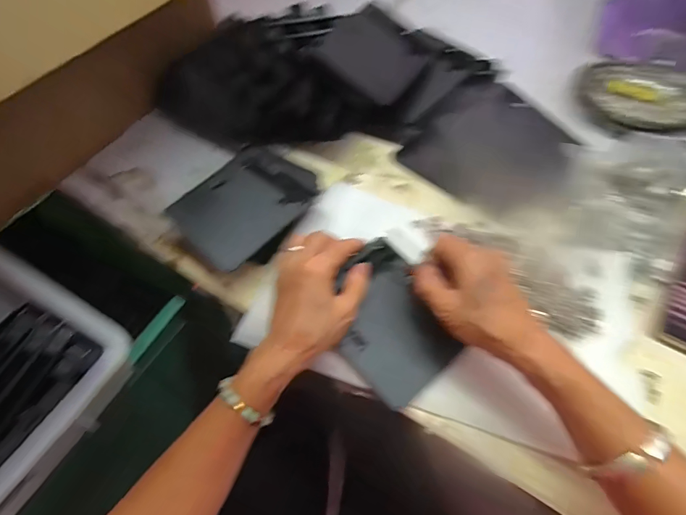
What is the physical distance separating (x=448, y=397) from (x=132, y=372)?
1.080 feet

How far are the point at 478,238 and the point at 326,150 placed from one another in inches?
8.60

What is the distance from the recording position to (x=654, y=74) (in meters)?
0.59

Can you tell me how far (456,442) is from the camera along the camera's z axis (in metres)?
0.34

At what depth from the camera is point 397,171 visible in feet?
1.65

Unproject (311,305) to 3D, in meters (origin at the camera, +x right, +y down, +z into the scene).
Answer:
(-0.026, 0.039, 0.332)

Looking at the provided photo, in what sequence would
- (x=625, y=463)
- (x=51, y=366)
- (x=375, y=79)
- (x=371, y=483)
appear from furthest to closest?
(x=371, y=483) → (x=375, y=79) → (x=51, y=366) → (x=625, y=463)

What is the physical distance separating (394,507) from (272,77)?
25.09 inches

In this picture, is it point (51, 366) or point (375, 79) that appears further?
point (375, 79)

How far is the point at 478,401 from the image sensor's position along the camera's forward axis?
35.1cm

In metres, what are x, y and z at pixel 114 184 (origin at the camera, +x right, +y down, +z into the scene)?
(-0.275, -0.088, 0.475)

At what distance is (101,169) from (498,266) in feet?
1.50

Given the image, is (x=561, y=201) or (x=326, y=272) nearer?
(x=326, y=272)

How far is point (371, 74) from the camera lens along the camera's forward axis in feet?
1.57

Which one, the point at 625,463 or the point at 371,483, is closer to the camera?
the point at 625,463

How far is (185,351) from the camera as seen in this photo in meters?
0.53

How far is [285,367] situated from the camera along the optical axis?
325 millimetres

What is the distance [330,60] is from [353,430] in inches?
21.25

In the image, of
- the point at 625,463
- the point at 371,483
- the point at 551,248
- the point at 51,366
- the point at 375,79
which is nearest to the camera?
the point at 625,463

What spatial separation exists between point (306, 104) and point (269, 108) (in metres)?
0.06

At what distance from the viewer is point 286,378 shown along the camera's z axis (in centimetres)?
33.0

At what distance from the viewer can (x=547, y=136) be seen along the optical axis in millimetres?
509

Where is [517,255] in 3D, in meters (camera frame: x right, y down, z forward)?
(0.178, -0.002, 0.429)
